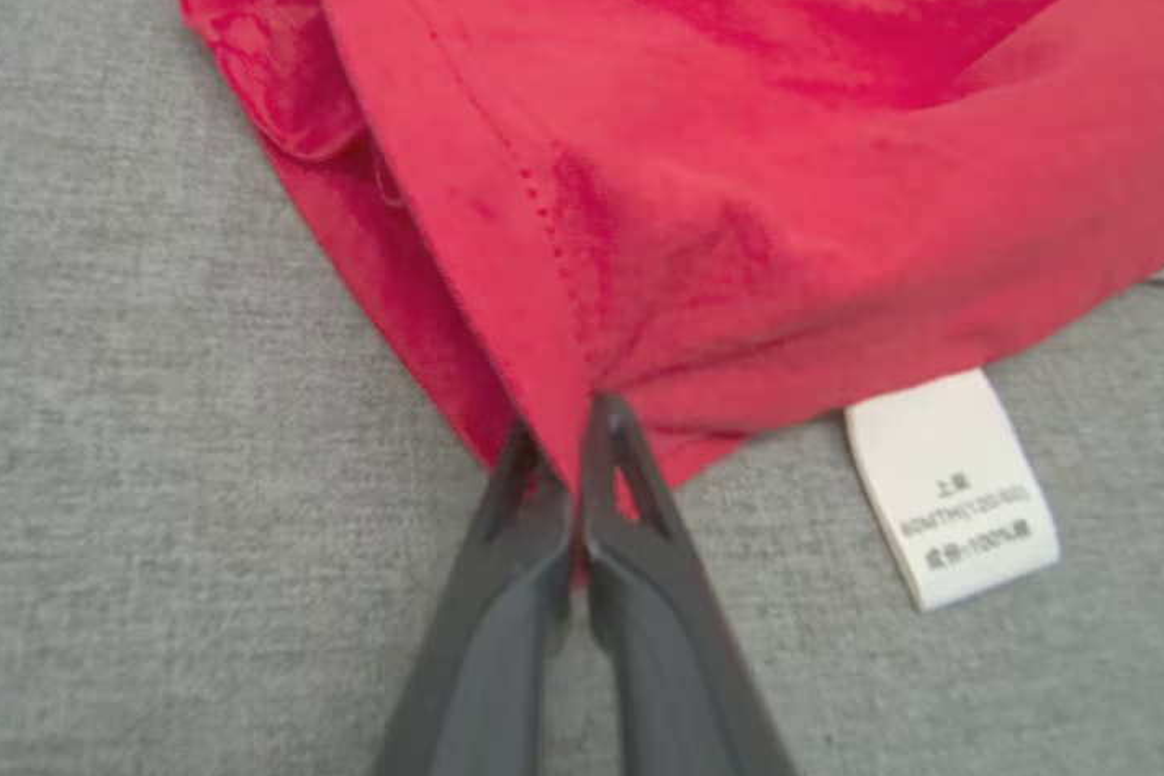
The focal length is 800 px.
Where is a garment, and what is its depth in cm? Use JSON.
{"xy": [750, 90], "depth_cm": 14.8}
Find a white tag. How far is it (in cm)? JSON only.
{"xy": [955, 491], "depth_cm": 12.4}
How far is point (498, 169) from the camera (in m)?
0.108
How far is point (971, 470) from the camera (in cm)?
12.6
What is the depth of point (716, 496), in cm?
11.6
